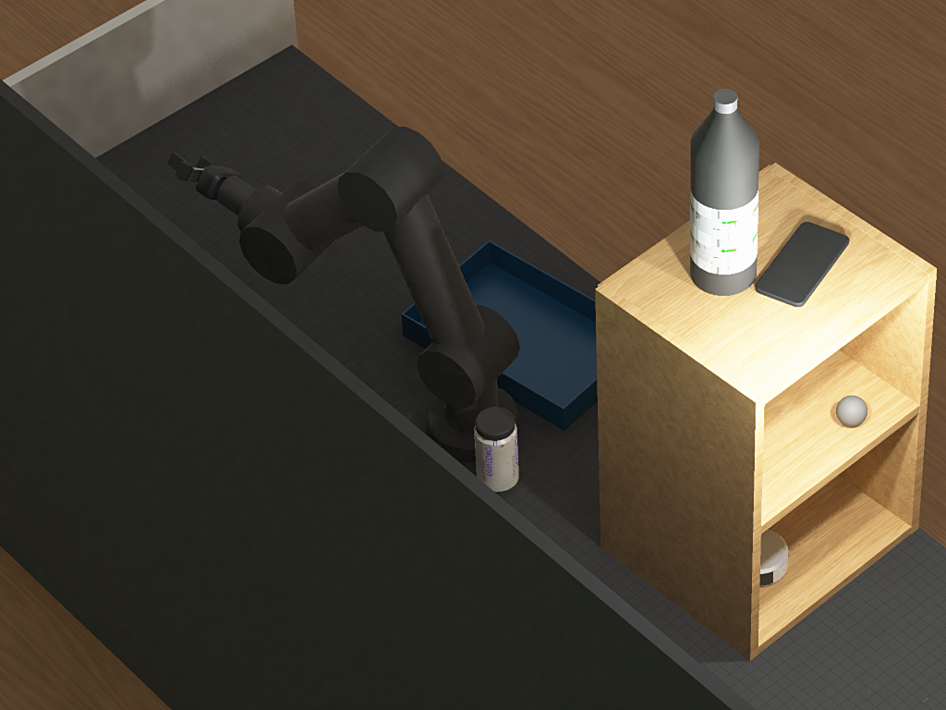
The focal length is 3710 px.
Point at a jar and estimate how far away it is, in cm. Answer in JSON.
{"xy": [496, 448], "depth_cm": 527.4}
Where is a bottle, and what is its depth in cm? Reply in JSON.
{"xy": [724, 200], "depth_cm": 475.8}
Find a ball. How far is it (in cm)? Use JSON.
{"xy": [852, 410], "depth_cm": 501.9}
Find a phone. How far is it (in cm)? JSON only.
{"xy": [802, 264], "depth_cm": 490.5}
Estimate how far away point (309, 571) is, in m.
5.163
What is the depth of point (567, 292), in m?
5.582
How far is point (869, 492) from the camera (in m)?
5.287
